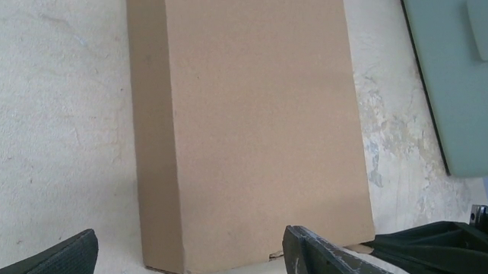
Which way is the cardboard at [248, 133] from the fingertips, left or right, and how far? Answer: 3.2 cm right
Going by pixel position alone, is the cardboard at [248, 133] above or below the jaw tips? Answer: above
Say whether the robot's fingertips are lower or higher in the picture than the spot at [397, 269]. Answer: higher
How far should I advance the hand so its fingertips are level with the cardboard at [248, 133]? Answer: about 8.4 cm
